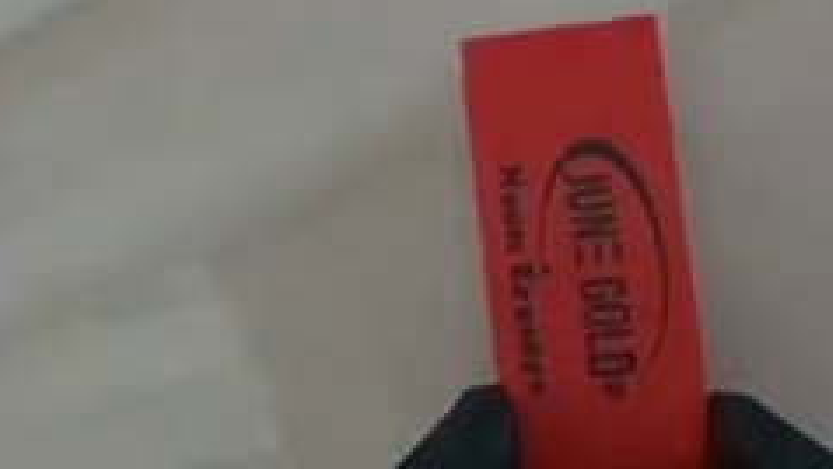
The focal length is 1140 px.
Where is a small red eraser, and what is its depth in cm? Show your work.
Position in the image: (582, 218)
Edges: (486, 299), (691, 271)
Apparent span = sqrt((691 - 486)^2 + (299 - 271)^2) = 207 px
True span ≈ 1.9 cm
Distance = focal length * true span / apparent span = 1140 * 1.9 / 207 = 10.5 cm
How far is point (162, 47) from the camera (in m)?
0.115
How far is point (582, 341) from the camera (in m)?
0.102
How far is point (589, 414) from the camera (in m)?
0.102
